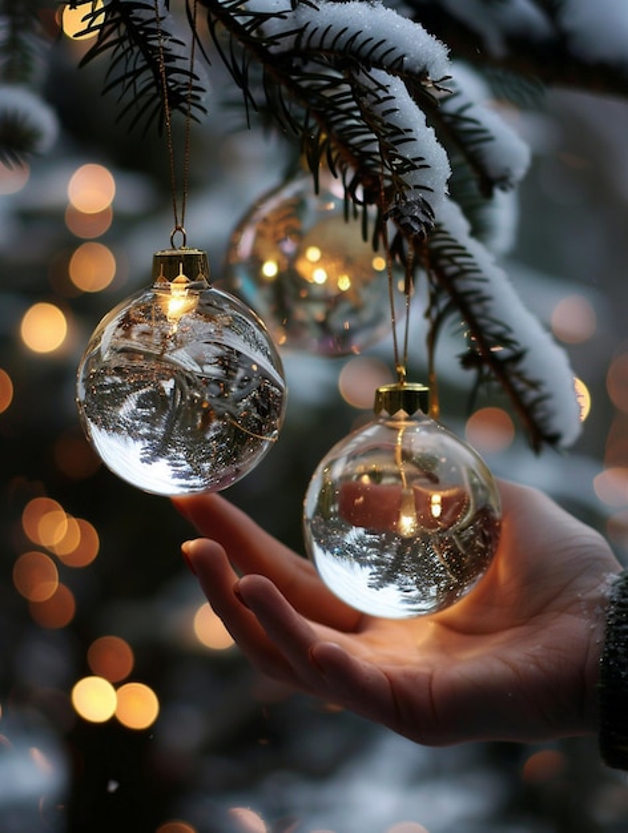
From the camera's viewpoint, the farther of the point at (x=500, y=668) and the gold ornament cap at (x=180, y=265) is the point at (x=500, y=668).
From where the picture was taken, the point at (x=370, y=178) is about 539 millimetres away.
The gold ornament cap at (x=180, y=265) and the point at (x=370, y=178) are 81 millimetres apart.
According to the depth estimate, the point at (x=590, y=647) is 644 millimetres from the camera.
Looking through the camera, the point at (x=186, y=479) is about 528 millimetres away.
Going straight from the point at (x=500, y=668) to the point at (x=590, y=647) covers 42 millimetres.
